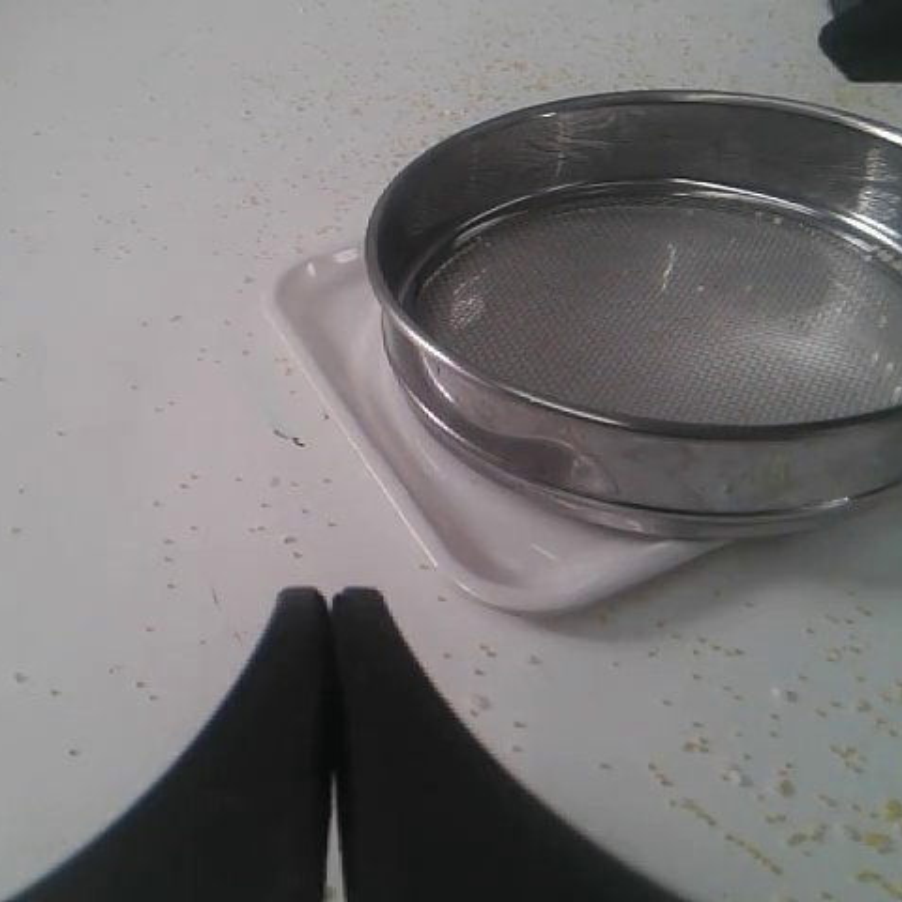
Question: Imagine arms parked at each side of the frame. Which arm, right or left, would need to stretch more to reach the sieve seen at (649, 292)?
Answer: Left

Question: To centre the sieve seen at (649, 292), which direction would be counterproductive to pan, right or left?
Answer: Left

